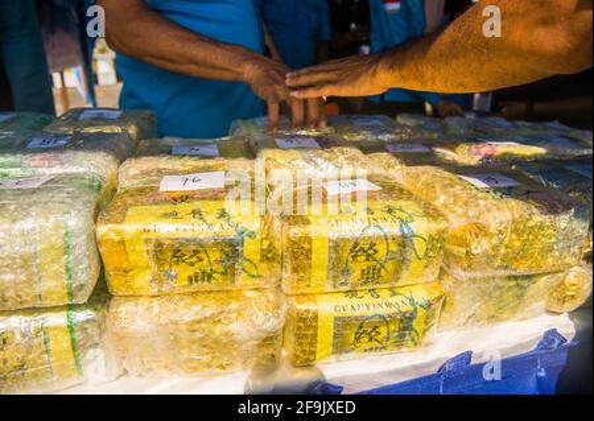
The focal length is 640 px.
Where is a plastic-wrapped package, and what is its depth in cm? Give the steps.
Location: (186, 238)
Edge pixels: (98, 240), (269, 234)
Apparent size = √((269 − 98)² + (240 − 234)²) = 171 px
Physical size ≈ 18.2 cm
Depth = focal length × physical size ÷ apparent size = 640 × 18.2 ÷ 171 = 68.1 cm
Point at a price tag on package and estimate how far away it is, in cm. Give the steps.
Location: (193, 182)
Edge pixels: (160, 185), (223, 180)
Apparent size = √((223 − 160)² + (185 − 180)²) = 63 px
Physical size ≈ 7.4 cm
Depth = focal length × physical size ÷ apparent size = 640 × 7.4 ÷ 63 = 75.2 cm
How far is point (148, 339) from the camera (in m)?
0.692
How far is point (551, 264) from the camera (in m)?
0.775
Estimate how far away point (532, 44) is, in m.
0.687
